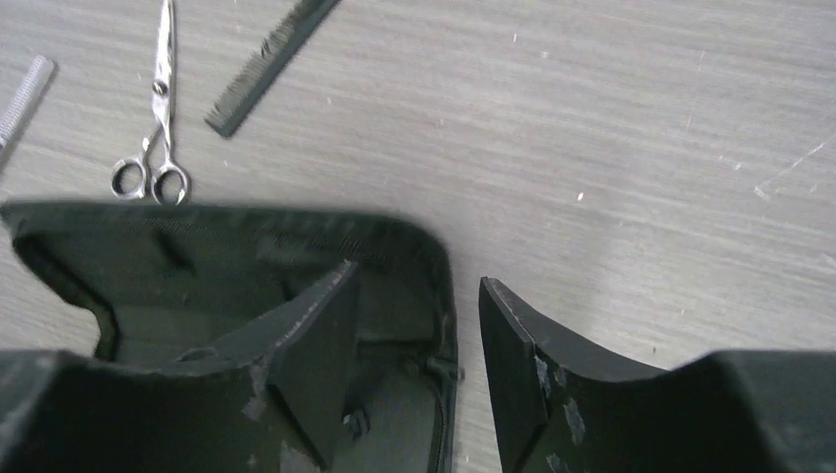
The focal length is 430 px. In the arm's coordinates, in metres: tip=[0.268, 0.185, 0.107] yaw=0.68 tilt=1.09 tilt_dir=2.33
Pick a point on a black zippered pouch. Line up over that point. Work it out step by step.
Black zippered pouch: pixel (175, 271)
Spot straight below the gripper: (436, 300)
Offset right in the picture ≈ -0.150 m
Offset up in the picture ≈ 0.015 m
Picture right, in the arm's axes = (cos(yaw), sin(yaw)) = (cos(0.68), sin(0.68)) = (0.778, 0.629)
Picture up, in the arm's axes = (-sin(yaw), cos(yaw)) = (-0.629, 0.778)
Move = offset right · picture right + offset up · picture up = -0.150 · (0.778, 0.629) + 0.015 · (-0.629, 0.778) = (-0.126, -0.083) m
Goal = tip + move = (0.268, 0.185) + (-0.126, -0.083) = (0.142, 0.102) m
Length of the move = √((-0.126)² + (-0.083)²) = 0.151 m
Lined up before moving (within 0.02 m)? 0.151 ≥ 0.02, so no
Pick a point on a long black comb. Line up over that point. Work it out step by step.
Long black comb: pixel (242, 94)
Spot straight below the gripper: (436, 300)
Offset right in the picture ≈ -0.128 m
Offset up in the picture ≈ 0.134 m
Picture right, in the arm's axes = (cos(yaw), sin(yaw)) = (cos(0.68), sin(0.68)) = (0.778, 0.629)
Picture up, in the arm's axes = (-sin(yaw), cos(yaw)) = (-0.629, 0.778)
Move = offset right · picture right + offset up · picture up = -0.128 · (0.778, 0.629) + 0.134 · (-0.629, 0.778) = (-0.184, 0.024) m
Goal = tip + move = (0.268, 0.185) + (-0.184, 0.024) = (0.084, 0.209) m
Length of the move = √((-0.184)² + 0.024²) = 0.186 m
Lined up before moving (within 0.02 m)? 0.186 ≥ 0.02, so no
